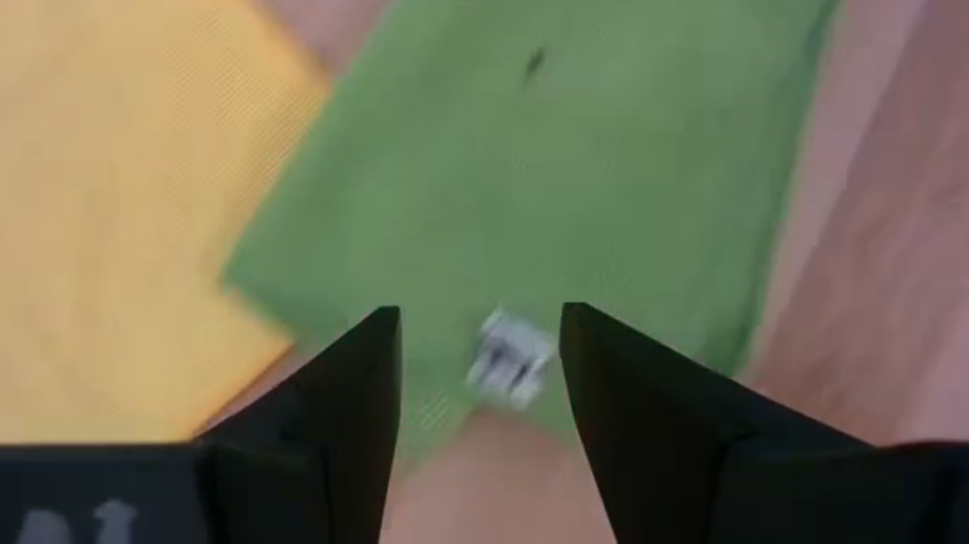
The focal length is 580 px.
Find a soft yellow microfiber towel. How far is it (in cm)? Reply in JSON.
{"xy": [86, 91], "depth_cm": 22.3}
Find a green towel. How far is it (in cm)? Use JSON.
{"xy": [539, 168], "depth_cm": 20.1}
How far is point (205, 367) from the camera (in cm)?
20.6
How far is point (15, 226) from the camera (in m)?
0.221
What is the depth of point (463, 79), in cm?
20.8
